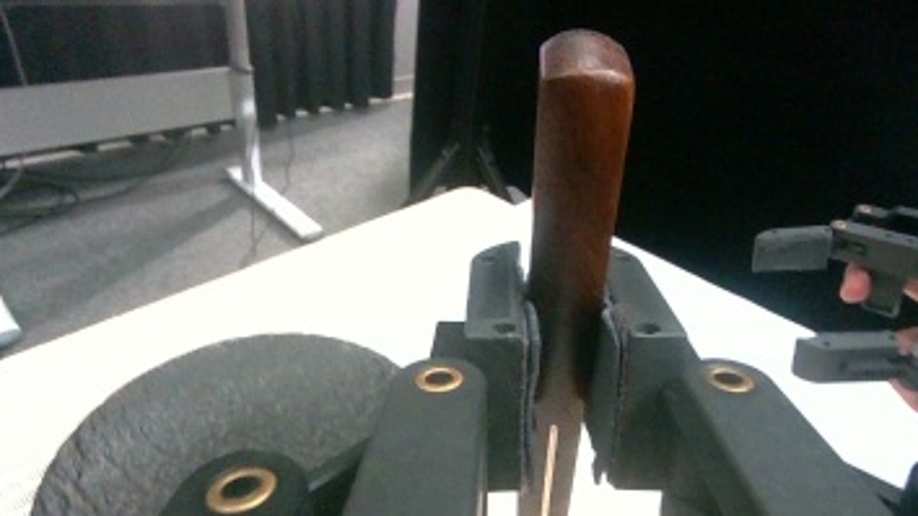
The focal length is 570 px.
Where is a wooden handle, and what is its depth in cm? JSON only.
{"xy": [587, 84], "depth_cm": 7.1}
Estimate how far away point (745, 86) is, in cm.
99.9
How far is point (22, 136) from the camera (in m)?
1.35
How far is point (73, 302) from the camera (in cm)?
132.0
